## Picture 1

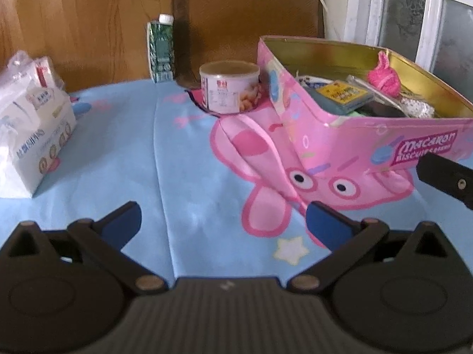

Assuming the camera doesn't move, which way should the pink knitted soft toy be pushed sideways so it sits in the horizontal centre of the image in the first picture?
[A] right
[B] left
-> B
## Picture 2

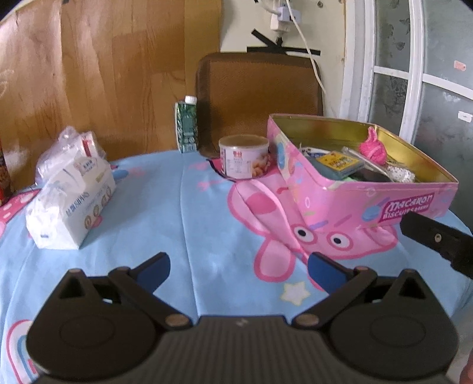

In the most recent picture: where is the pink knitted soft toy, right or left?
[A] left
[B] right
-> B
